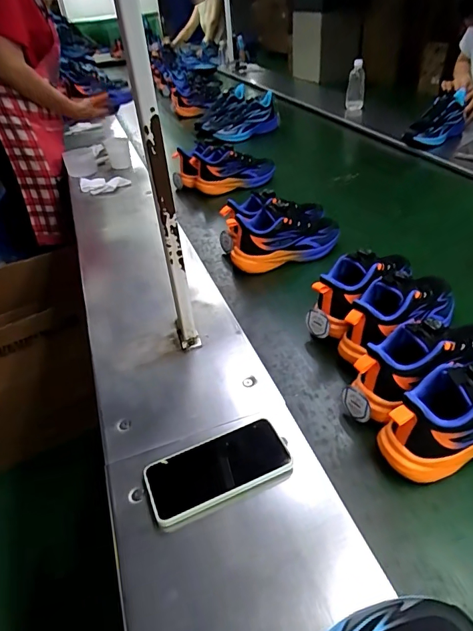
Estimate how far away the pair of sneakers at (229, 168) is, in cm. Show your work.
Endpoints: (172, 157), (275, 171)
Physical size ≈ 28.7 cm
Size in pixels = √((275 - 172)² + (171 - 157)²) = 104 px
Focal length ≈ 430 px
Depth = focal length × physical size / size in pixels = 430 × 28.7 / 104 = 118.7 cm
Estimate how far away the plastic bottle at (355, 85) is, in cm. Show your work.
Endpoints: (357, 58), (353, 111)
Physical size ≈ 20.5 cm
Size in pixels = √((357 - 353)² + (111 - 58)²) = 53 px
Depth = focal length × physical size / size in pixels = 430 × 20.5 / 53 = 166.3 cm
